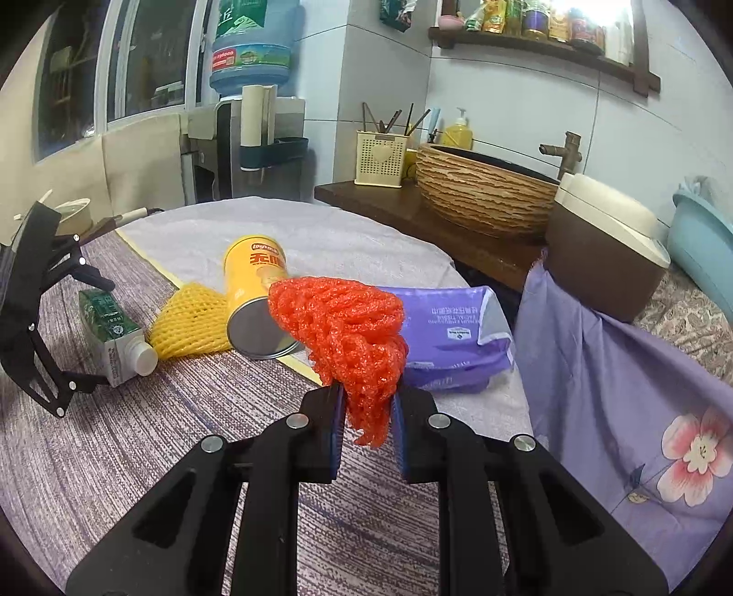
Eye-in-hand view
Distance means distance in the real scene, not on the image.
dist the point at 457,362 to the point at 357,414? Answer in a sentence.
The 3D distance between the point at 457,362 and the point at 357,414 comes to 10.5 centimetres.

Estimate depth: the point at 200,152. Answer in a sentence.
The z-distance from the camera to the point at 200,152 is 69.4 centimetres.

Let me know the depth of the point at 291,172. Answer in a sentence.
The point at 291,172 appears at a camera distance of 76.7 centimetres.

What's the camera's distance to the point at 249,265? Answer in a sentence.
From the lens, the point at 249,265 is about 23.0 centimetres away.

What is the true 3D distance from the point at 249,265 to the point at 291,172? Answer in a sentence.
The point at 249,265 and the point at 291,172 sit about 64.9 centimetres from each other.

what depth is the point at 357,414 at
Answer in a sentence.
The point at 357,414 lies at roughly 10.7 centimetres from the camera.

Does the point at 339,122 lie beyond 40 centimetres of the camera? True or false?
true

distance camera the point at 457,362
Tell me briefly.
The depth of the point at 457,362 is 18.7 centimetres.

